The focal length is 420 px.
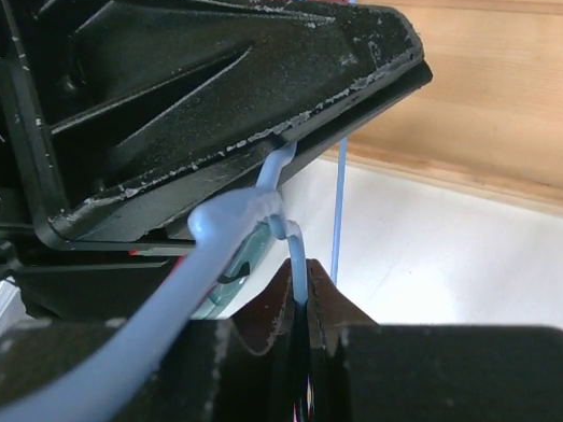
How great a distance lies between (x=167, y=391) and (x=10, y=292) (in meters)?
0.50

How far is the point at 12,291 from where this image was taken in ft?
1.49

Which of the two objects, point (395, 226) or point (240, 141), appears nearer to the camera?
point (240, 141)

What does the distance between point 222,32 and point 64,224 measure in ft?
0.18

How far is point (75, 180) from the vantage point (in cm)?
9.4

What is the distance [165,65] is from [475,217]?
1.103 ft

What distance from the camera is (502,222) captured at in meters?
0.35

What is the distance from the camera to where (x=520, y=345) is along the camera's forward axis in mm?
37

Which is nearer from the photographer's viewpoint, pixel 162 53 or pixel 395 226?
pixel 162 53

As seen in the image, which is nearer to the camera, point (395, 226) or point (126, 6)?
point (126, 6)

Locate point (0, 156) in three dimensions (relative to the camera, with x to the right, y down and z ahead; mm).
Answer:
(-69, -13, 106)

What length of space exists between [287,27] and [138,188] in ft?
0.15

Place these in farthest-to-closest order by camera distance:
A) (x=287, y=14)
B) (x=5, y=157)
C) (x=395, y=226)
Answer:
1. (x=395, y=226)
2. (x=5, y=157)
3. (x=287, y=14)

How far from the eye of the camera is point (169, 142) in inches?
3.57

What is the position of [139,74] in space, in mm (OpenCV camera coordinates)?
(-31, -30, 93)

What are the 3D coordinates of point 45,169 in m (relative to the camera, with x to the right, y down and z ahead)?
(-0.053, -0.009, 0.097)

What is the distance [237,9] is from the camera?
0.09 meters

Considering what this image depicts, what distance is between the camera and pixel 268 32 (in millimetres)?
86

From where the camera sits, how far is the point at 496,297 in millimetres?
345

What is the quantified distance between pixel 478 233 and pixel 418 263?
2.33 inches

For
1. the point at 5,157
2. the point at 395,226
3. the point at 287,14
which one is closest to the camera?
the point at 287,14

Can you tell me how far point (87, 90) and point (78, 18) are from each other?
0.02 metres

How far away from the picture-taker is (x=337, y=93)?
0.09m
